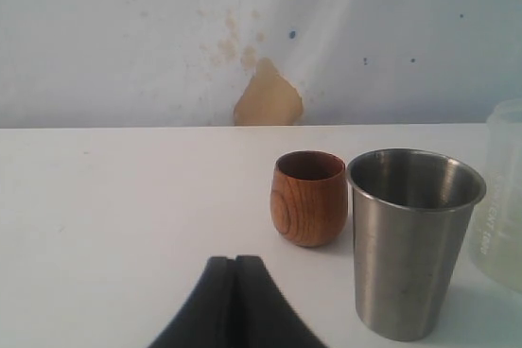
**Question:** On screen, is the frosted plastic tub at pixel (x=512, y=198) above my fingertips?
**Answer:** Yes.

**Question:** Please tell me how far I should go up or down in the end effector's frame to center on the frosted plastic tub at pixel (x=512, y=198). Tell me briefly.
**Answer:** Move 84 millimeters down.

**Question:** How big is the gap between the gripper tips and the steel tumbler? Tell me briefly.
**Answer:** The gap is 209 millimeters.

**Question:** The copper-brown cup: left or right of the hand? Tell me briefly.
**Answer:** Should be right.

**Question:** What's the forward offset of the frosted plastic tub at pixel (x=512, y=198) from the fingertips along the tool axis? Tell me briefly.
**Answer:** The frosted plastic tub is 228 millimeters ahead.

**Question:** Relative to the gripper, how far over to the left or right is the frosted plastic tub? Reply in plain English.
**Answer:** Roughly 218 millimeters to the right for the frosted plastic tub.

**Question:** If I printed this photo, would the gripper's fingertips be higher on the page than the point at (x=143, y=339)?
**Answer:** Yes.

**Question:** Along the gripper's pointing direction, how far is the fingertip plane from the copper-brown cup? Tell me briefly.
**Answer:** Estimated 267 millimeters.

